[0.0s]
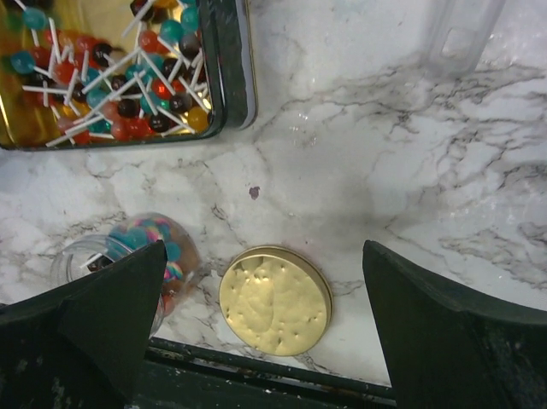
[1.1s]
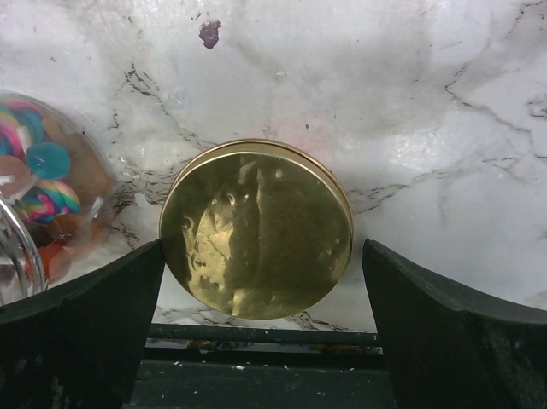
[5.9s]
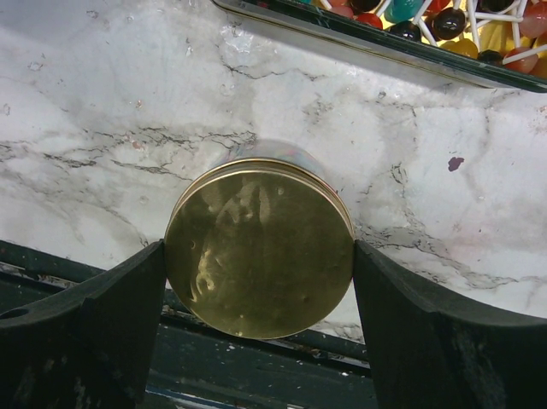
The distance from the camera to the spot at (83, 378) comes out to 3.2 in.
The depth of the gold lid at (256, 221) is 5.3 in.
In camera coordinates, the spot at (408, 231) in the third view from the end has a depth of 8.0 in.
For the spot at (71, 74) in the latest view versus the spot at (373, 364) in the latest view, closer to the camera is the spot at (373, 364) in the latest view.
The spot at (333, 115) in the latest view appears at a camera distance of 7.3 in.
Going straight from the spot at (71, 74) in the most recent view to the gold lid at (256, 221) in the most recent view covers 5.4 in.
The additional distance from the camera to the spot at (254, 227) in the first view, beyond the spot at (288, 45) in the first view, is 1.6 in.
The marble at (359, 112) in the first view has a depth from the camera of 7.7 in.
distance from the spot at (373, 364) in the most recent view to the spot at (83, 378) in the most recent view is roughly 3.8 in
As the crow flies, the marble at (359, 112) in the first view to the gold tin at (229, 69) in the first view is 3.0 in.
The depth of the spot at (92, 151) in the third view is 7.7 in.
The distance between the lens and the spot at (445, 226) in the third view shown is 8.2 in.
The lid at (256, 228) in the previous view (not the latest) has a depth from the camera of 5.4 in.
